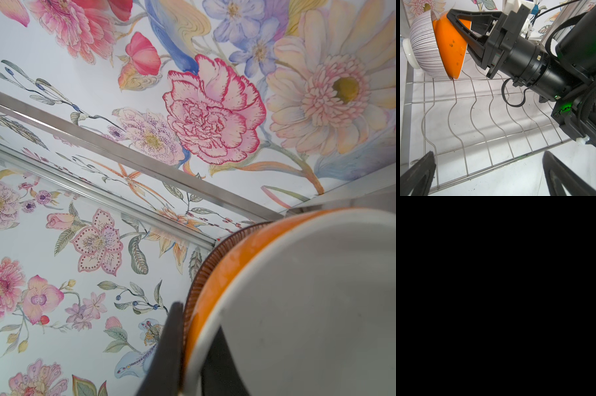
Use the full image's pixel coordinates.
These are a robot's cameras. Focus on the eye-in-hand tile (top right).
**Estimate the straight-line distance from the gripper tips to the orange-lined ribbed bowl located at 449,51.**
14.9 cm

